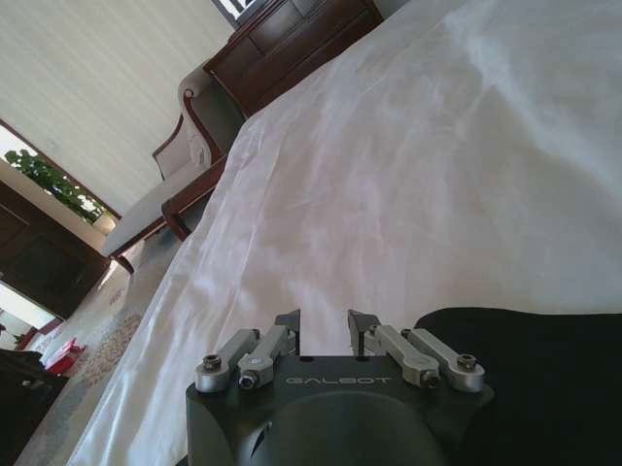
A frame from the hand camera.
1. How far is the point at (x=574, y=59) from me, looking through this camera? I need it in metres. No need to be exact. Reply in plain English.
The distance between the lens and the point at (x=574, y=59) is 0.37 m.
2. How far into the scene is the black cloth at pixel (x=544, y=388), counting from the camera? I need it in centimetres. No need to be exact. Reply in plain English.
The black cloth at pixel (x=544, y=388) appears at a camera distance of 20 cm.
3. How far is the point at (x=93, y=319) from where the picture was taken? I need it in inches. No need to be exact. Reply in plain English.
Measured from the camera, the point at (x=93, y=319) is 133 in away.
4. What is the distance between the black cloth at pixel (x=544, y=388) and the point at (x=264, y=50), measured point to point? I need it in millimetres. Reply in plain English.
The vector from the black cloth at pixel (x=544, y=388) to the point at (x=264, y=50) has a length of 2720 mm.
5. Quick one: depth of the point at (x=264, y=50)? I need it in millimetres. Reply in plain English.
Looking through the camera, the point at (x=264, y=50) is about 2542 mm away.
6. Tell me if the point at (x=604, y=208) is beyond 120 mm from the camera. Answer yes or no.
Yes
